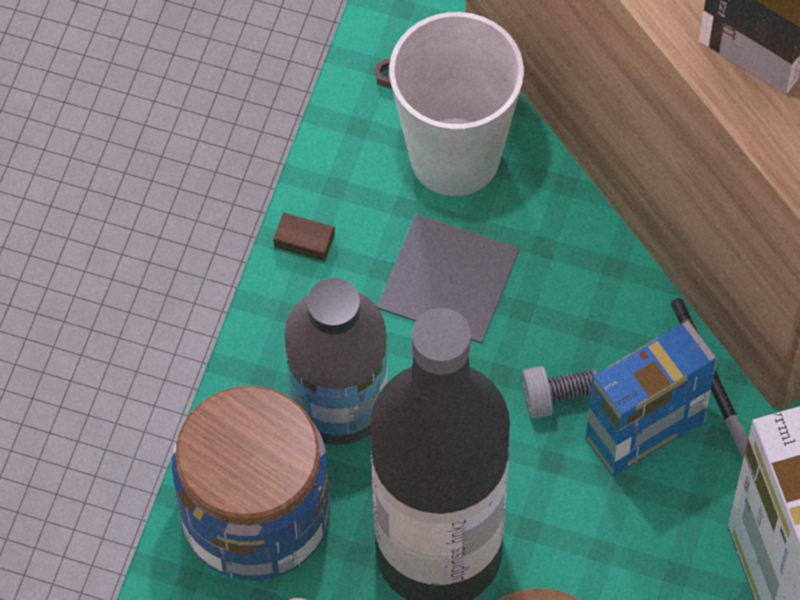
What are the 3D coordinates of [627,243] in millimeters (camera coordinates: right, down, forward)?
(142, -35, 1952)

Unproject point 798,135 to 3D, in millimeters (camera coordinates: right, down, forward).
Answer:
(220, -91, 1723)

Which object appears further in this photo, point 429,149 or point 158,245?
point 158,245

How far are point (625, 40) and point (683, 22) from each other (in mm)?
45

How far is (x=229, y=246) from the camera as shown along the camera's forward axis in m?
3.00

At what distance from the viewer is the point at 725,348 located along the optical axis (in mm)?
1919

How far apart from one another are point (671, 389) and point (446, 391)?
0.23 metres

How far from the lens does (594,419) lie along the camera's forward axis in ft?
6.08

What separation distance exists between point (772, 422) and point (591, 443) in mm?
189

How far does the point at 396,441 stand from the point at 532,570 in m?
0.22

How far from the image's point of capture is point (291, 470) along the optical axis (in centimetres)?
178.1

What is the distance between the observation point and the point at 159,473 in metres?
2.89

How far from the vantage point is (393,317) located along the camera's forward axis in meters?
1.93

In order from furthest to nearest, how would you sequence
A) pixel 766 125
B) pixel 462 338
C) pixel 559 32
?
pixel 559 32, pixel 766 125, pixel 462 338

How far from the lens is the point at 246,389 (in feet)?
5.92

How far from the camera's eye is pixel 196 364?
2.94 m

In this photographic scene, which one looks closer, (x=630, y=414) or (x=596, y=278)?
(x=630, y=414)
